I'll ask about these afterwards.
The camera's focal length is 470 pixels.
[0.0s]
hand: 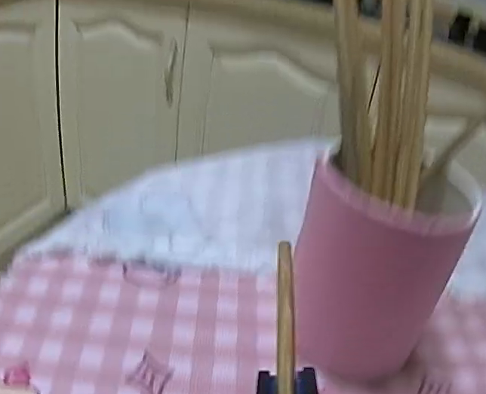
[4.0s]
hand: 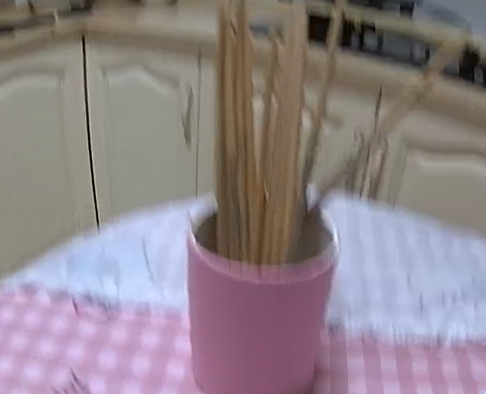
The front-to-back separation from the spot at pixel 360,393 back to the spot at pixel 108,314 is 5.5 centimetres.
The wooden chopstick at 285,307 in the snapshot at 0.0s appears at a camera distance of 13.7 centimetres.
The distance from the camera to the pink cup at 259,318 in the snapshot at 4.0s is 22.3 centimetres.
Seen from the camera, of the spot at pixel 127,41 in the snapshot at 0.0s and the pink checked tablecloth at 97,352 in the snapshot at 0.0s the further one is the spot at pixel 127,41 in the snapshot at 0.0s.
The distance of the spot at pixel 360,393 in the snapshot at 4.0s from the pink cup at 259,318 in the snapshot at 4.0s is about 11.0 centimetres.
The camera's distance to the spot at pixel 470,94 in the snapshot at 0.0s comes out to 72.1 centimetres.
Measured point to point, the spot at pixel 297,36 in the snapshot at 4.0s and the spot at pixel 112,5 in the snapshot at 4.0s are 148.6 centimetres apart.
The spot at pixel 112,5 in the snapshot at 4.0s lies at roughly 152.7 centimetres from the camera.
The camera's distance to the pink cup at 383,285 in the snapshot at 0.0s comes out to 19.8 centimetres.
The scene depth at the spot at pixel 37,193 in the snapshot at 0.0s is 125.9 centimetres.
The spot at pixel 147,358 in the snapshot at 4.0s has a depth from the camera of 29.7 centimetres.
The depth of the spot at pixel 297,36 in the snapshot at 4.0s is 26.3 centimetres.
